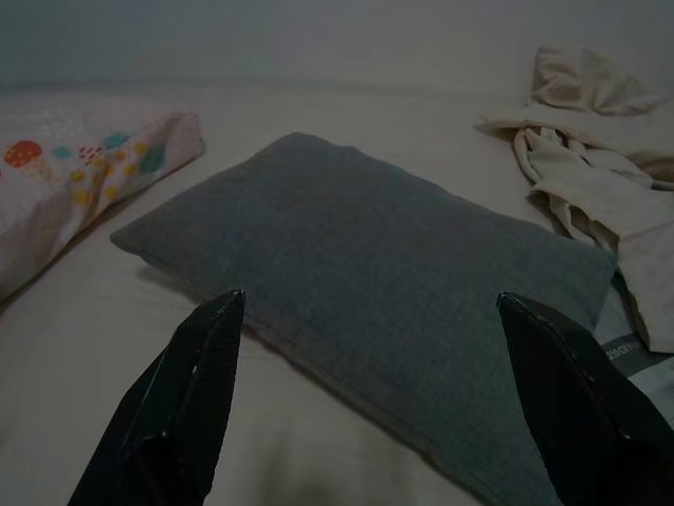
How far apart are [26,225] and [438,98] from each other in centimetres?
71.9

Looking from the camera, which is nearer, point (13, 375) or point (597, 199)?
point (13, 375)

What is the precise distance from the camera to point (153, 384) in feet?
0.247

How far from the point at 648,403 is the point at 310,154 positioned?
0.413 metres

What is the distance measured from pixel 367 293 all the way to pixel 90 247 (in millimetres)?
356

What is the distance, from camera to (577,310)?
1.143 feet

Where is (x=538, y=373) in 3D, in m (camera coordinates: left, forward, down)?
(-0.044, 0.091, 0.027)

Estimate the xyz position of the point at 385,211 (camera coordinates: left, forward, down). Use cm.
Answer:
(-4.4, 37.5, -3.2)

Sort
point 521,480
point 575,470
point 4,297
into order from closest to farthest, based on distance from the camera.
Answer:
point 575,470 < point 521,480 < point 4,297

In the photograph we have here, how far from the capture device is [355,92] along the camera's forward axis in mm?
853

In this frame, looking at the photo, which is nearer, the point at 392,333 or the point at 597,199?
the point at 392,333

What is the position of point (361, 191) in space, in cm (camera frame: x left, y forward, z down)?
(-2.3, 39.3, -5.2)

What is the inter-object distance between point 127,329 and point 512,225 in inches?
15.08

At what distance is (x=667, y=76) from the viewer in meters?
0.794

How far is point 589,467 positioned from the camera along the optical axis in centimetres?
7.3

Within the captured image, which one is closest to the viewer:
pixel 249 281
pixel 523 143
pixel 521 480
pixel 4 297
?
pixel 521 480

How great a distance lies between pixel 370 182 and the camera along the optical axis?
16.11 inches

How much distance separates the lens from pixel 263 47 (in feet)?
2.747

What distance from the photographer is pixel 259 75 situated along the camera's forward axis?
34.25 inches

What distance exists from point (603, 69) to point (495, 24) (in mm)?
216

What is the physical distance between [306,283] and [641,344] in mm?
374

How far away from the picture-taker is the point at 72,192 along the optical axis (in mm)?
459

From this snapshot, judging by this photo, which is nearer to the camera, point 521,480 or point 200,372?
point 200,372
